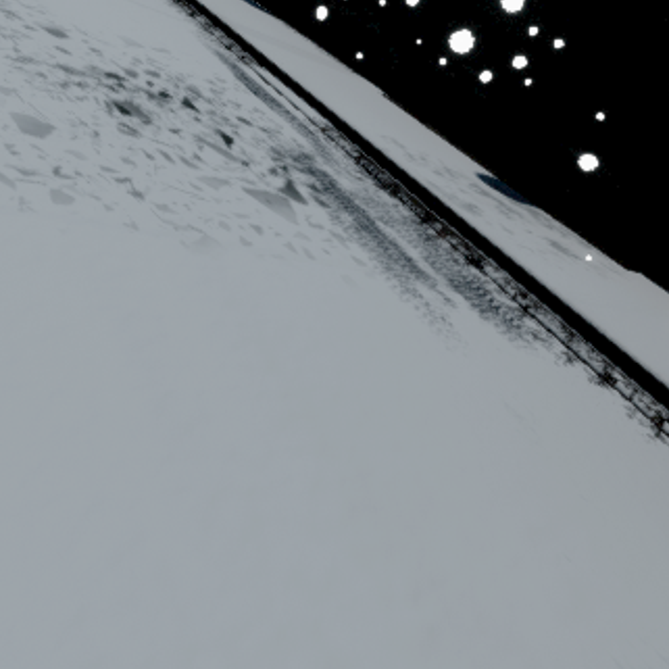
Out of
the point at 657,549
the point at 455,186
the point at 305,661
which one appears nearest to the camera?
the point at 305,661

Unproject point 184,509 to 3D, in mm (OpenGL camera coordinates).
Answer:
(-689, -759, -3100)

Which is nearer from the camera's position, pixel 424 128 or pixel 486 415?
pixel 486 415

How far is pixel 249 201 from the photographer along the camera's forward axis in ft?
21.2

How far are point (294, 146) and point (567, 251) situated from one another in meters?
4.53

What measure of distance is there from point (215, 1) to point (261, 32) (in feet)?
6.53

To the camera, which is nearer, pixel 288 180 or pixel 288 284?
pixel 288 284

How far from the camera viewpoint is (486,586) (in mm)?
3902

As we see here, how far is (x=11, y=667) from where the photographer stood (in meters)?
2.22

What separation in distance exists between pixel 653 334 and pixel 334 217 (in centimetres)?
432

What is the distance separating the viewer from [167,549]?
2.90 meters

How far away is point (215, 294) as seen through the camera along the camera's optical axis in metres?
4.71

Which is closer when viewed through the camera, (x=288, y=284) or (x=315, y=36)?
(x=288, y=284)

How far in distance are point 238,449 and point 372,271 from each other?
11.1 ft

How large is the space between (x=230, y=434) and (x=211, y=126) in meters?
5.25

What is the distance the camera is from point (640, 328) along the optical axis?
9.01 metres

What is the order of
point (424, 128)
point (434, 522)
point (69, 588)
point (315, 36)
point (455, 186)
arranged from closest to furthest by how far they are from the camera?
point (69, 588), point (434, 522), point (455, 186), point (424, 128), point (315, 36)

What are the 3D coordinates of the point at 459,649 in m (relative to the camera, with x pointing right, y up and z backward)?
(0.51, -1.36, -3.46)

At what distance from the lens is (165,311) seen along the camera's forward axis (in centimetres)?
419

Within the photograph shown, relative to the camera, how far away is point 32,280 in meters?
3.70

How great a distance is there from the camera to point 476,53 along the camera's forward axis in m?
14.6

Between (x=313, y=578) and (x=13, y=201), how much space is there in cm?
301

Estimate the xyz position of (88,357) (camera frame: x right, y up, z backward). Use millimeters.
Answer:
(-1319, -119, -3478)
